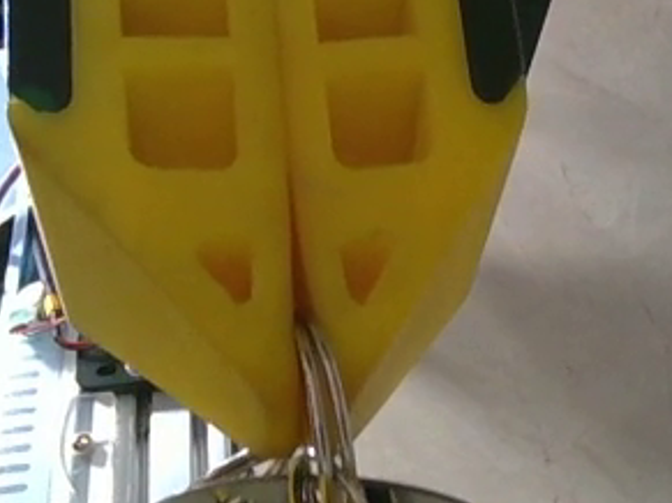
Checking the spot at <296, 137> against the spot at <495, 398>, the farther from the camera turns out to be the spot at <495, 398>.
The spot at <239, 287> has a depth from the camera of 8cm.
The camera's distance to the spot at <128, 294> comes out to 9cm.
